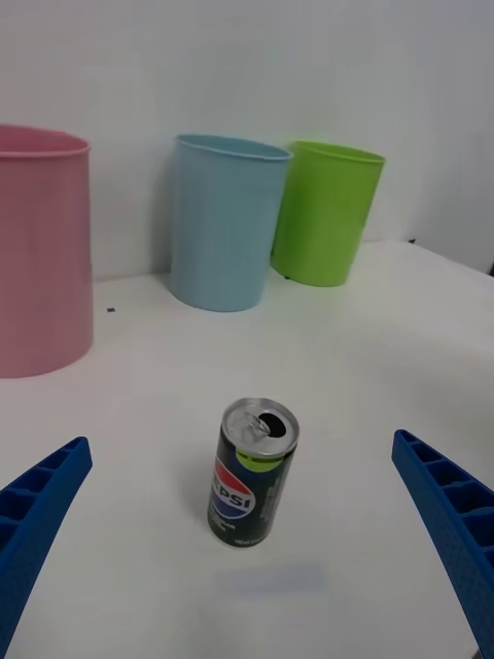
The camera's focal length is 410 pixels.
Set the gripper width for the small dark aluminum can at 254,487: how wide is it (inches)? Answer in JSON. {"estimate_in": 1.9}
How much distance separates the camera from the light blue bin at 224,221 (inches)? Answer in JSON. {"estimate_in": 21.3}
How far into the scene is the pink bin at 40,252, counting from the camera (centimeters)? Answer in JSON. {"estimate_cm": 37.3}
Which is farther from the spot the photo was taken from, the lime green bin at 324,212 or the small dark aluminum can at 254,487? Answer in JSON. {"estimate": "lime green bin"}
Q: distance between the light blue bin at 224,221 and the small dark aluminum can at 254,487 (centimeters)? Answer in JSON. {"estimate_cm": 37.5}
